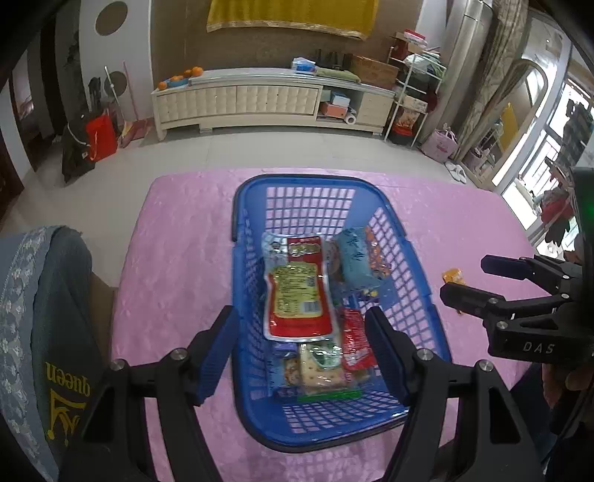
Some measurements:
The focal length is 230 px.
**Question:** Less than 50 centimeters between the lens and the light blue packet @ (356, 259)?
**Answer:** yes

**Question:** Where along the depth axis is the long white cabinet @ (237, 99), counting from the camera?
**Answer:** ~120.0 centimeters

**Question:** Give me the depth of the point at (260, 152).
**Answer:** ~125.8 centimeters

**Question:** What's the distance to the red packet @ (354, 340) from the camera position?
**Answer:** ~24.2 centimeters

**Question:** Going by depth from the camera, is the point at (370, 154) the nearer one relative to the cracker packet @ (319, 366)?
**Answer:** no

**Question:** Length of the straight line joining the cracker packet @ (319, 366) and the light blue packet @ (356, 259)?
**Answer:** ~13.1 centimeters

